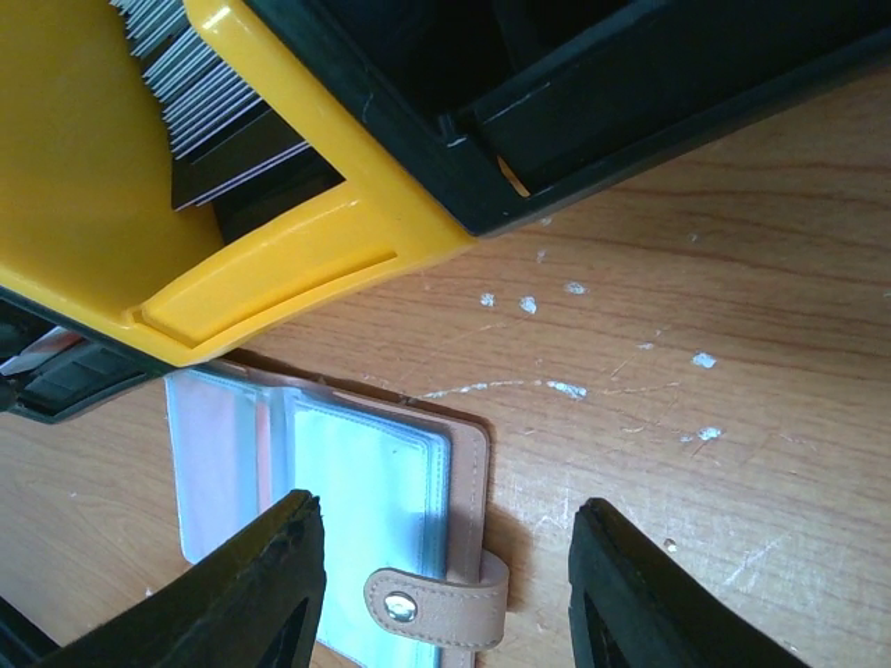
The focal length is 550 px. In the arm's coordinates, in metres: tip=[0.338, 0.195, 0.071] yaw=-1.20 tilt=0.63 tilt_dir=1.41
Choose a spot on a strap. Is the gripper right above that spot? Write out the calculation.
Strap: pixel (453, 615)
Where the gripper would land: (575, 417)
Offset right in the picture ≈ -0.027 m
Offset up in the picture ≈ -0.057 m
Picture right, in the arm's axes = (cos(yaw), sin(yaw)) = (cos(-1.20), sin(-1.20)) = (0.362, -0.932)
Picture up, in the arm's axes = (-sin(yaw), cos(yaw)) = (0.932, 0.362)
Move = offset right × picture right + offset up × picture up = -0.027 × (0.362, -0.932) + (-0.057) × (0.932, 0.362) = (-0.063, 0.005) m
New position = tip + move = (0.338, 0.195) + (-0.063, 0.005) = (0.275, 0.200) m
Length of the move = √((-0.063)² + 0.005²) = 0.063 m
Lined up (within 0.02 m)? 0.063 ≥ 0.02, so no
